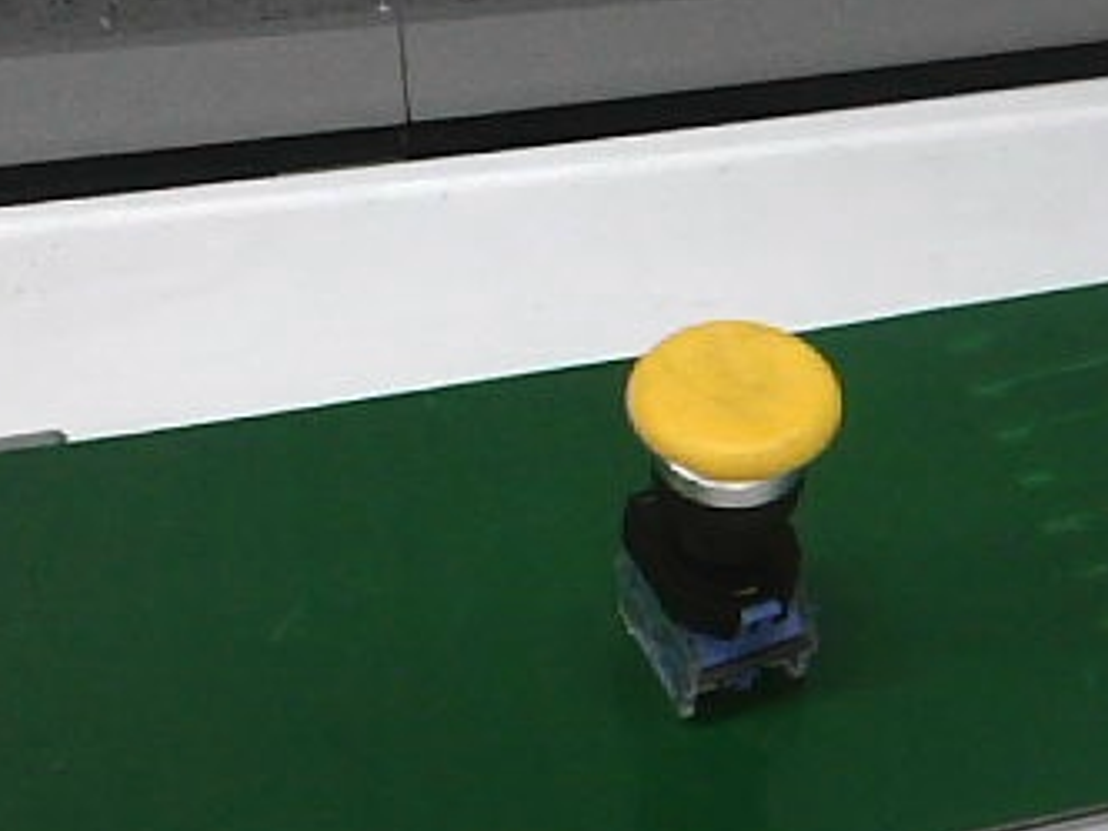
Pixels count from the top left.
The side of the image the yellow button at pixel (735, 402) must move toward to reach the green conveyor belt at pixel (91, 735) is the left.
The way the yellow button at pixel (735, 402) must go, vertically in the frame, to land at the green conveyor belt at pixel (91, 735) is down.
